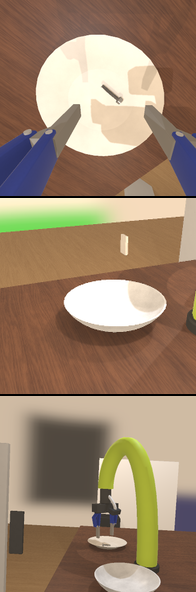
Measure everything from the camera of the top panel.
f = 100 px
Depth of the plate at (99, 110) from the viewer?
17.9 cm
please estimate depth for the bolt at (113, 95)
15.8 cm
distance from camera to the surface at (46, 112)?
17.8 cm
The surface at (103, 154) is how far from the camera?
18.5 cm
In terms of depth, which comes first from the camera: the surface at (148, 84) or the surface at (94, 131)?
the surface at (148, 84)
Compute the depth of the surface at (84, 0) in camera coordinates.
13.7 cm
